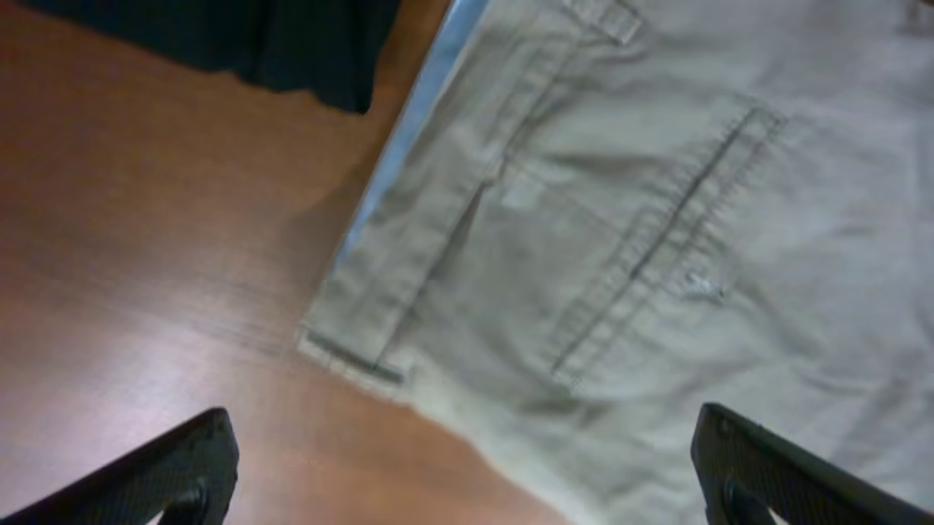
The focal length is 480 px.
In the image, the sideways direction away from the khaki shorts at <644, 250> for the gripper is left.
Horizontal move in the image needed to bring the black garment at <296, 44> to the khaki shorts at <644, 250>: right.
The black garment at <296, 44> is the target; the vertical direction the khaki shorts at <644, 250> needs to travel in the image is up.
